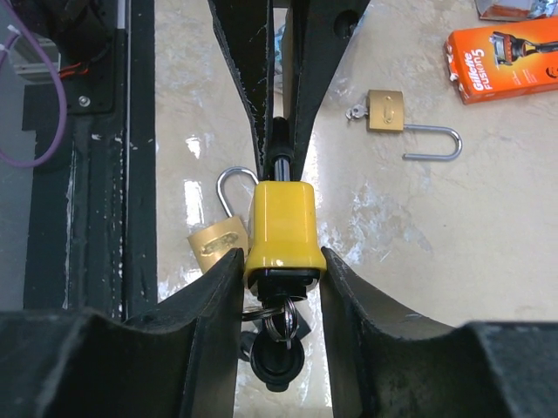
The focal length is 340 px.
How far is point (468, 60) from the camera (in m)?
0.458
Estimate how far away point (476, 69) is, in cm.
45.6
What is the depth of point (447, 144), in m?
0.455
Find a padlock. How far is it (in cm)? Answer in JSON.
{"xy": [212, 243], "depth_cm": 40.2}
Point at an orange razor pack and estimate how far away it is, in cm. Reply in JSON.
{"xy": [502, 61], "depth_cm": 46.0}
